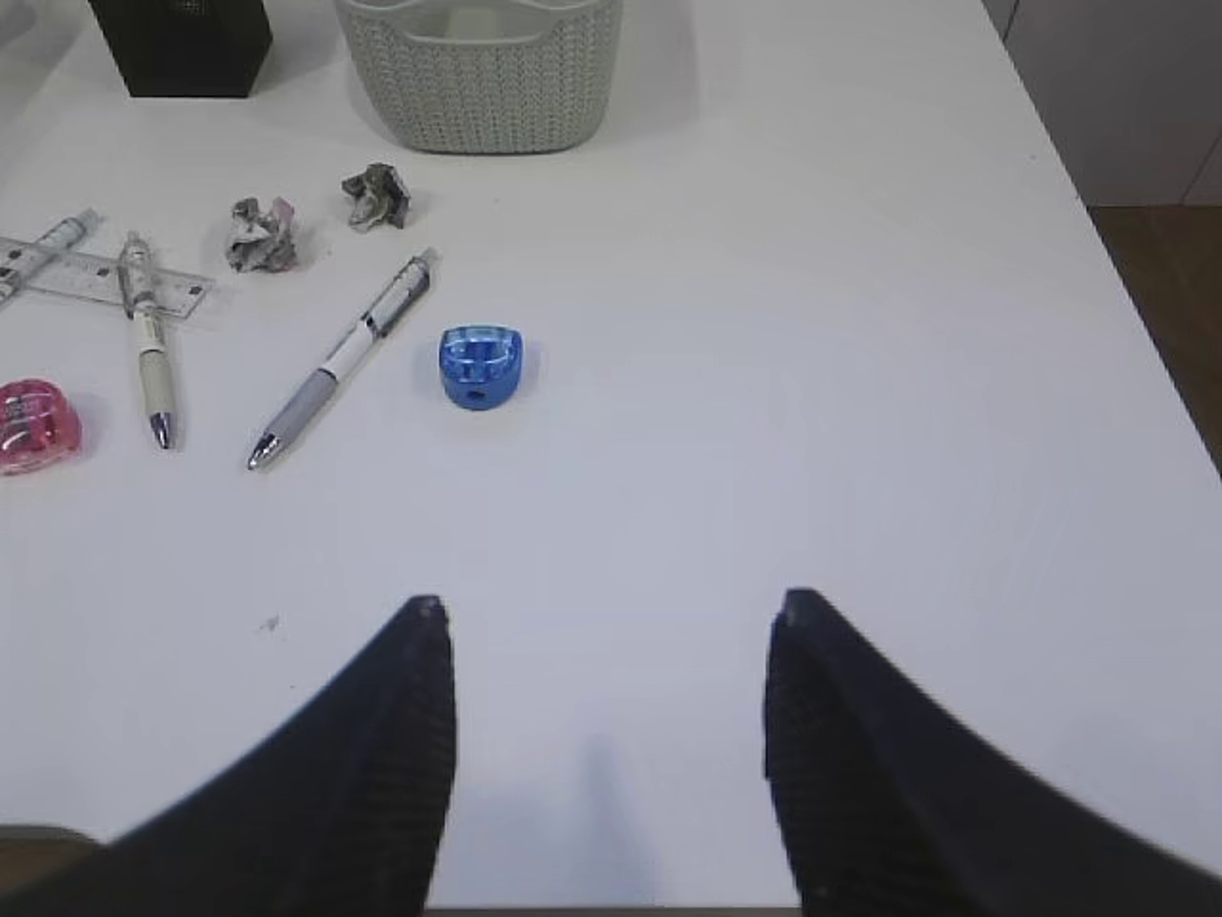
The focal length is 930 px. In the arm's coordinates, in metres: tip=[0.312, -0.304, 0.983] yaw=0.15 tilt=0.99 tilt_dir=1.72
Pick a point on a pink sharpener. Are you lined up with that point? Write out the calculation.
Pink sharpener: at (41, 425)
Going straight down, the gripper lands at: (591, 862)
Offset right in the picture ≈ -0.231 m
Offset up in the picture ≈ 0.174 m
Picture right, in the arm's axes = (cos(yaw), sin(yaw)) = (cos(0.15), sin(0.15)) = (0.989, 0.149)
Picture up, in the arm's axes = (-sin(yaw), cos(yaw)) = (-0.149, 0.989)
Move = offset right × picture right + offset up × picture up = -0.231 × (0.989, 0.149) + 0.174 × (-0.149, 0.989) = (-0.254, 0.138) m
Target = tip + move = (0.312, -0.304) + (-0.254, 0.138) = (0.058, -0.166) m
Distance to move = √((-0.254)² + 0.138²) = 0.289 m
Lined up (within 0.02 m)? 0.289 ≥ 0.02, so no
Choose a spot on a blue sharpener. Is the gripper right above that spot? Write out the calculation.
Blue sharpener: at (482, 354)
Going straight down, the gripper lands at: (591, 862)
Offset right in the picture ≈ -0.048 m
Offset up in the picture ≈ 0.212 m
Picture right, in the arm's axes = (cos(yaw), sin(yaw)) = (cos(0.15), sin(0.15)) = (0.989, 0.149)
Picture up, in the arm's axes = (-sin(yaw), cos(yaw)) = (-0.149, 0.989)
Move = offset right × picture right + offset up × picture up = -0.048 × (0.989, 0.149) + 0.212 × (-0.149, 0.989) = (-0.079, 0.203) m
Target = tip + move = (0.312, -0.304) + (-0.079, 0.203) = (0.233, -0.101) m
Distance to move = √((-0.079)² + 0.203²) = 0.218 m
Lined up (within 0.02 m)? 0.218 ≥ 0.02, so no
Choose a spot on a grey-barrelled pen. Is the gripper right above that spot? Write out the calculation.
Grey-barrelled pen: at (409, 285)
Going straight down, the gripper lands at: (591, 862)
Offset right in the picture ≈ -0.088 m
Offset up in the picture ≈ 0.263 m
Picture right, in the arm's axes = (cos(yaw), sin(yaw)) = (cos(0.15), sin(0.15)) = (0.989, 0.149)
Picture up, in the arm's axes = (-sin(yaw), cos(yaw)) = (-0.149, 0.989)
Move = offset right × picture right + offset up × picture up = -0.088 × (0.989, 0.149) + 0.263 × (-0.149, 0.989) = (-0.126, 0.247) m
Target = tip + move = (0.312, -0.304) + (-0.126, 0.247) = (0.186, -0.057) m
Distance to move = √((-0.126)² + 0.247²) = 0.277 m
Lined up (within 0.02 m)? 0.277 ≥ 0.02, so no
